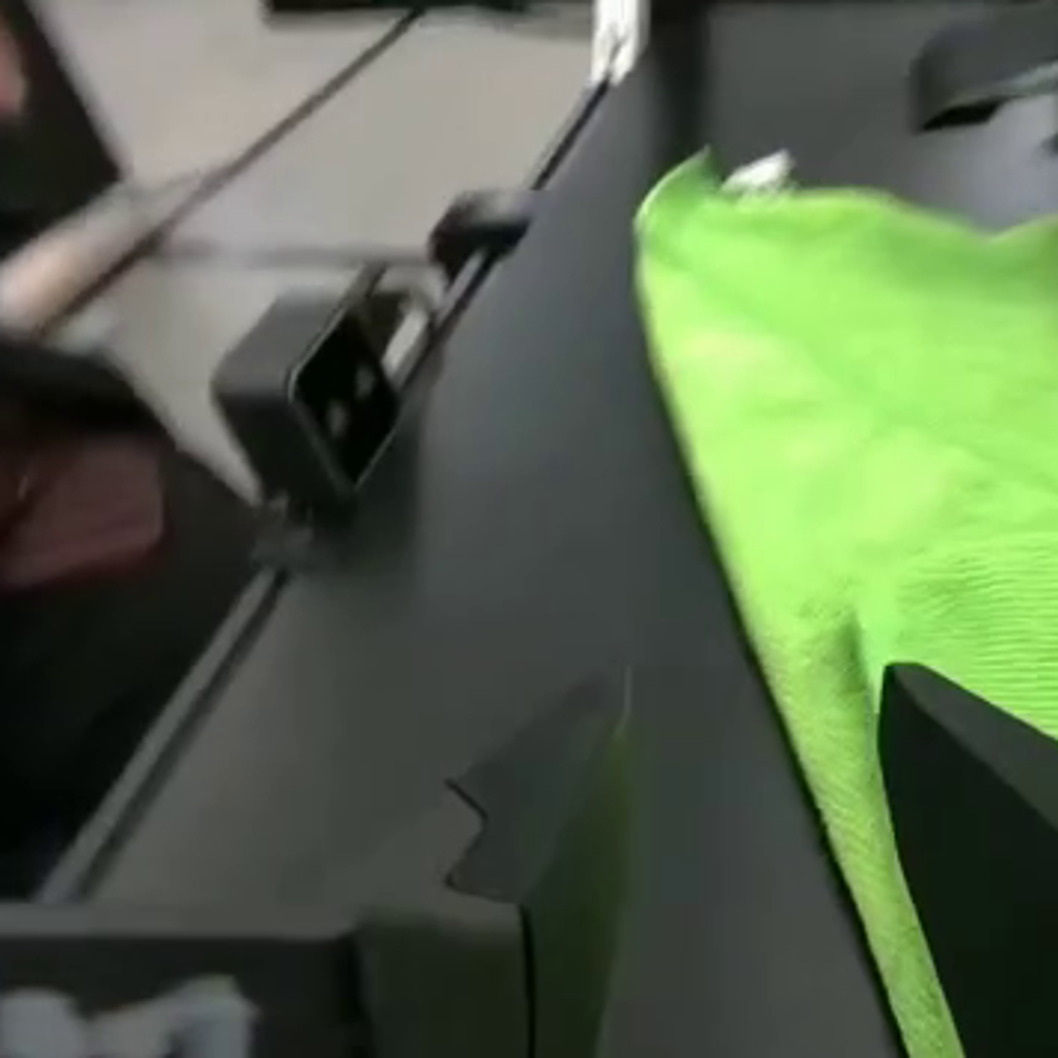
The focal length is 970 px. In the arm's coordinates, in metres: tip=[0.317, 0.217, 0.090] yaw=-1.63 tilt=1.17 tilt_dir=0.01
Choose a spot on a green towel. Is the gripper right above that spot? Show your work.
Green towel: pixel (1056, 494)
Spot straight below the gripper: (802, 1022)
Offset right in the picture ≈ 0.080 m
Offset up in the picture ≈ 0.126 m
Picture right, in the arm's axes = (cos(yaw), sin(yaw)) = (cos(-1.63), sin(-1.63)) = (-0.059, -0.998)
Picture up, in the arm's axes = (-sin(yaw), cos(yaw)) = (0.998, -0.059)
Move = offset right · picture right + offset up · picture up = 0.080 · (-0.059, -0.998) + 0.126 · (0.998, -0.059) = (0.121, -0.087) m
New position = tip + move = (0.317, 0.217) + (0.121, -0.087) = (0.438, 0.130) m
Length of the move = √(0.121² + (-0.087)²) = 0.149 m
Lined up (within 0.02 m)? 0.149 ≥ 0.02, so no
